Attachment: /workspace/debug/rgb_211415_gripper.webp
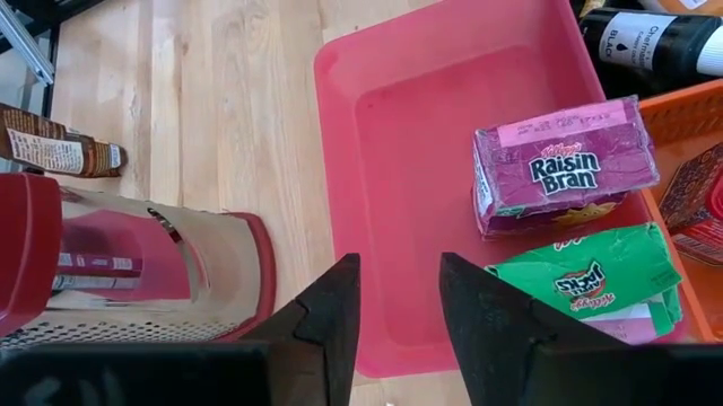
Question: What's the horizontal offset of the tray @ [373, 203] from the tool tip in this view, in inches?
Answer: Left: 0.1 inches.

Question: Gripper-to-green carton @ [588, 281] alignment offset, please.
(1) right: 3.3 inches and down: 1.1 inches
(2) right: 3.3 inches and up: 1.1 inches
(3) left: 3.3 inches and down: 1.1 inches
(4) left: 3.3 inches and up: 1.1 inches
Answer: 1

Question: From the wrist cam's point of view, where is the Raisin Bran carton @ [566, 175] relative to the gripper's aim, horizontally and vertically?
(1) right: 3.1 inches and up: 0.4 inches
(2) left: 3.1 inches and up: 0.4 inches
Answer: 1

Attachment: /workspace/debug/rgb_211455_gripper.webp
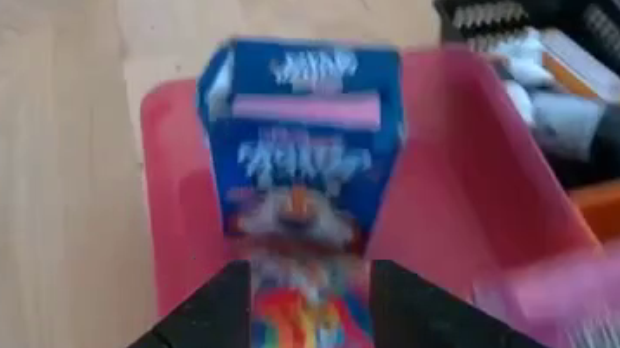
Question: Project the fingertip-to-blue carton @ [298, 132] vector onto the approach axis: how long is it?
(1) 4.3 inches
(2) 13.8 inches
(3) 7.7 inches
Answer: 1

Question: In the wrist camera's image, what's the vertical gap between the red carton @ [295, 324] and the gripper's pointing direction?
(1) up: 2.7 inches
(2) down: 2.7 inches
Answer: 2

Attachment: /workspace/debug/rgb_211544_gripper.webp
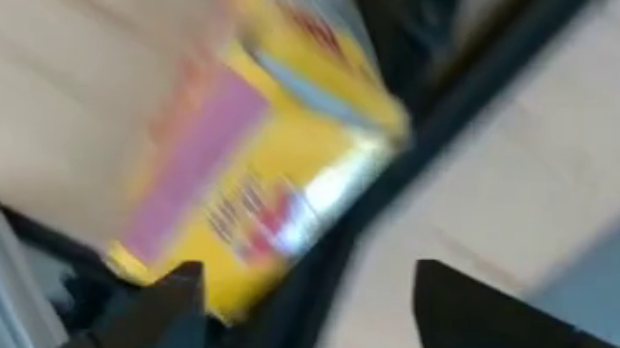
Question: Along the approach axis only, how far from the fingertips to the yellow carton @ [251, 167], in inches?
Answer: 0.8 inches.

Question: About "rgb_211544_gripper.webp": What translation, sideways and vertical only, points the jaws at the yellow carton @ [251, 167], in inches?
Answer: Left: 0.4 inches and up: 0.6 inches.

